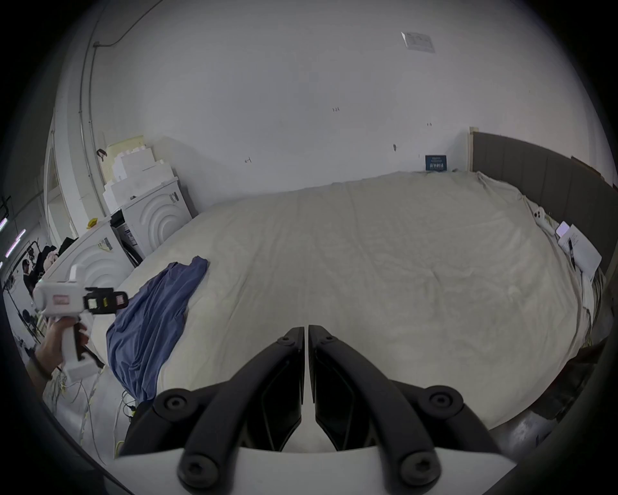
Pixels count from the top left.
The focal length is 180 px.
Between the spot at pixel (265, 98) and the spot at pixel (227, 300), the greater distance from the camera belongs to the spot at pixel (265, 98).
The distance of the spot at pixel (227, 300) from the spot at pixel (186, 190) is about 138.8 centimetres.
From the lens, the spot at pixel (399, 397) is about 4.2 centimetres away.
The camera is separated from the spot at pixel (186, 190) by 130.0 centimetres.
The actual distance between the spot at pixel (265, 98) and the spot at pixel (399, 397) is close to 134.6 centimetres.
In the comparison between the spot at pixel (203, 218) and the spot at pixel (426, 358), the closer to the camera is the spot at pixel (426, 358).
